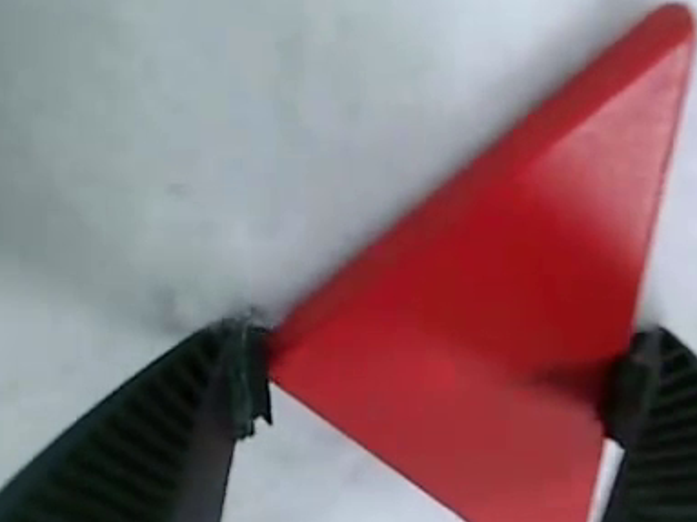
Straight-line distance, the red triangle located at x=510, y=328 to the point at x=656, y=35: 0.044m.
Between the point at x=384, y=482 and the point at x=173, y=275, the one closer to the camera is the point at x=173, y=275.
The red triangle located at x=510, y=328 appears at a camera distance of 0.120m.
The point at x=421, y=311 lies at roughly 0.118m from the camera.
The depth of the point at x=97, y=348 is 0.136m.
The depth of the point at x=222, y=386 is 0.113m.
